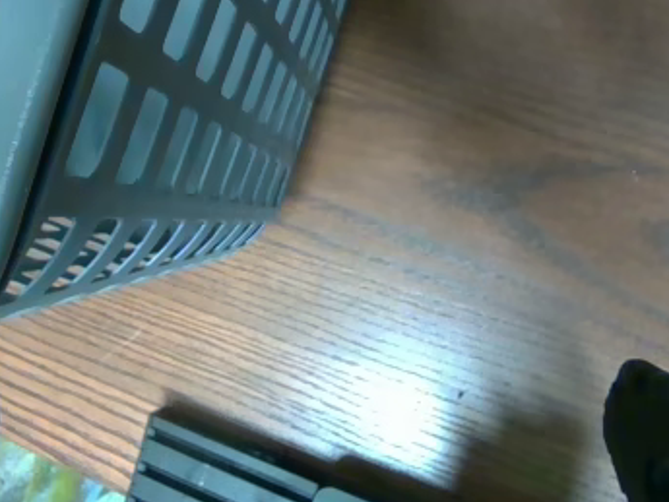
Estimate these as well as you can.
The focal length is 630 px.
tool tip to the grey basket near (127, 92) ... 7.8 centimeters
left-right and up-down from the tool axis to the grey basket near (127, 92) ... left: 3.8 centimeters and up: 2.7 centimeters
